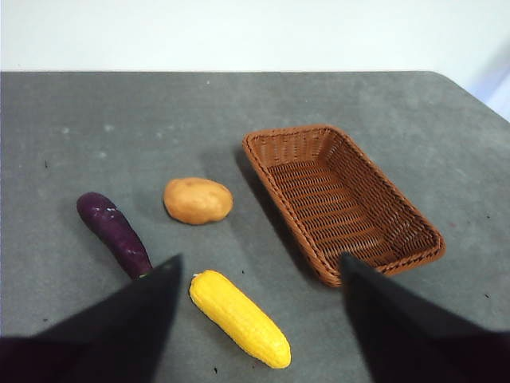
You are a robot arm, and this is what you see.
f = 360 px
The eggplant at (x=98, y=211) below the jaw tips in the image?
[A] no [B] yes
A
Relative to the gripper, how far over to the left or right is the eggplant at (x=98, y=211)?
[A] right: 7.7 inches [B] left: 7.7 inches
B
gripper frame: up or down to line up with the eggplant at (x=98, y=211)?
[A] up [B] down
B
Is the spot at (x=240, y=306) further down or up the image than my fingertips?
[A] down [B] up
A
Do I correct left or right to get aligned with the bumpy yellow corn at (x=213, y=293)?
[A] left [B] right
A
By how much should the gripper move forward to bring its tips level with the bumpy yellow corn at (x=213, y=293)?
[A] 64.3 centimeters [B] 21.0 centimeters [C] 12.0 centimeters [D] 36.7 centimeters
B
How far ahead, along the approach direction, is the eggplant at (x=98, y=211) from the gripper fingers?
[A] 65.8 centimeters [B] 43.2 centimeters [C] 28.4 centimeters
C
